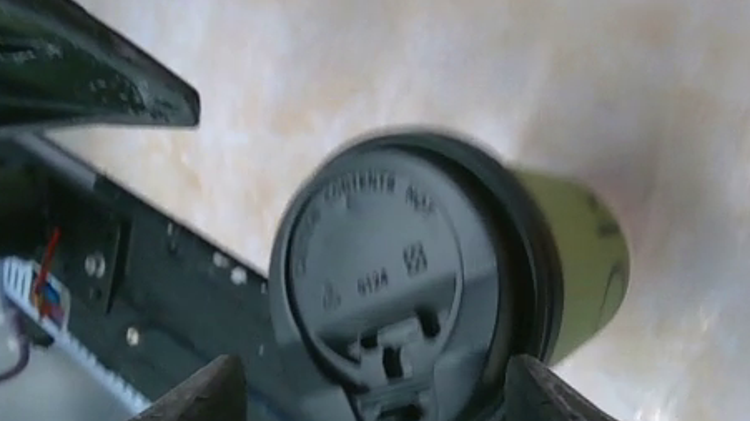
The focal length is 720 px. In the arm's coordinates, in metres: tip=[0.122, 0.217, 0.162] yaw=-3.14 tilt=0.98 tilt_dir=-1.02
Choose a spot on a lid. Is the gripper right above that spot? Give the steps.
Lid: at (391, 288)
Spot straight below the gripper: (463, 339)
Offset right in the image: about -0.022 m
Offset up in the image: about 0.010 m
Image right, in the arm's axes = (cos(yaw), sin(yaw)) = (cos(-3.14), sin(-3.14)) = (-1.000, -0.002)
Image up, in the arm's axes = (-sin(yaw), cos(yaw)) = (0.002, -1.000)
Move = offset right * image right + offset up * image up = -0.022 * (-1.000, -0.002) + 0.010 * (0.002, -1.000) = (0.022, -0.010) m
Goal = tip + move = (0.122, 0.217) + (0.022, -0.010) = (0.144, 0.207) m
Length of the move = sqrt(0.022^2 + (-0.010)^2) = 0.024 m
Lined up (within 0.02 m)? 0.024 >= 0.02, so no
